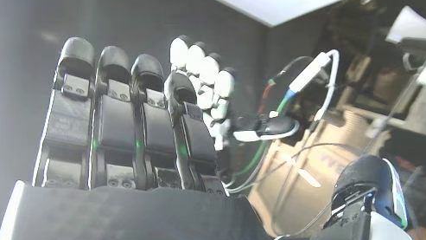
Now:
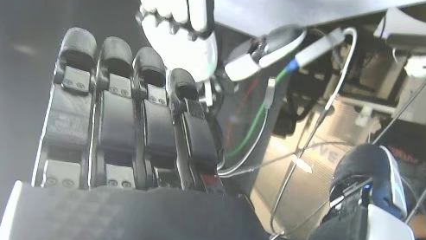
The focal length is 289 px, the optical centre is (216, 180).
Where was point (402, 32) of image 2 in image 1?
[415, 36]
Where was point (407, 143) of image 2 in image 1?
[414, 154]
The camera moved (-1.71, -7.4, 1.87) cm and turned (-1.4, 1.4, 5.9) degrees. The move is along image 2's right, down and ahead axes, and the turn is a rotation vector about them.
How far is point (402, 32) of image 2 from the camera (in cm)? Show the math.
Match in image 1: (415, 36)
Lens distortion: too large to triangulate
Estimated depth ≈ 79.3 cm
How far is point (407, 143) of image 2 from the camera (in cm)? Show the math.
Match in image 1: (414, 154)
Lens distortion: small
Without the rotation = (414, 154) rotated by (1.4, -1.4, -5.9) degrees = (400, 128)
Parallax in y = 128 − 143 = -15 px
Pixels from centre = 128 − 180 = -52 px
Depth = (focal length × move down − pixels from centre × move ahead) ÷ parallax = (289 × (-7.4) − (-52) × 1.87) ÷ (-15) = (-2138.6 − (-97.24)) ÷ (-15) = -2041.36 ÷ (-15) = 136.1 cm
